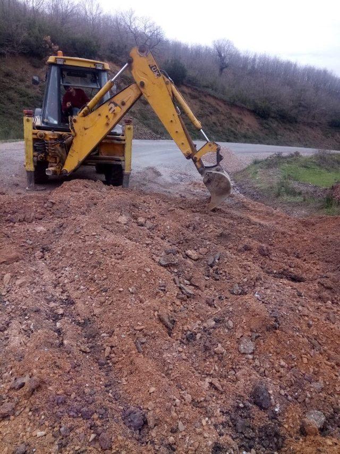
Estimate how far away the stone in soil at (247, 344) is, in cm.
386.5
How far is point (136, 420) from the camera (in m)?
3.01
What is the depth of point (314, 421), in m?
3.15
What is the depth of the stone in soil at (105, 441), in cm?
278.4
